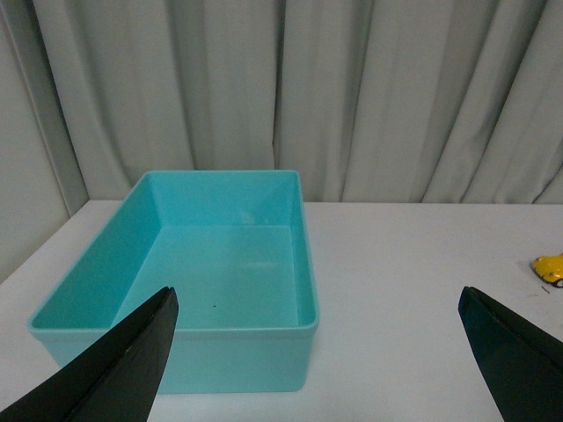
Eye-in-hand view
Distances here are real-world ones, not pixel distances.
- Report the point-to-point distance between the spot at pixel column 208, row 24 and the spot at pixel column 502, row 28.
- roughly 42.0 cm
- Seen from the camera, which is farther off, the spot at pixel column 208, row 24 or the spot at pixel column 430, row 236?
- the spot at pixel column 430, row 236
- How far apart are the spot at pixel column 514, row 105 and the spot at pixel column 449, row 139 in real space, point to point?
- roughly 10.3 cm
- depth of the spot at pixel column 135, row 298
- roughly 45.4 cm
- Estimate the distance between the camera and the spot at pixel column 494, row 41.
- roughly 50.6 cm
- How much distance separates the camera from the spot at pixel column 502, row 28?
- roughly 49.6 cm
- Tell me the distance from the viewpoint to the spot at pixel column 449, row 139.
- roughly 59.1 cm
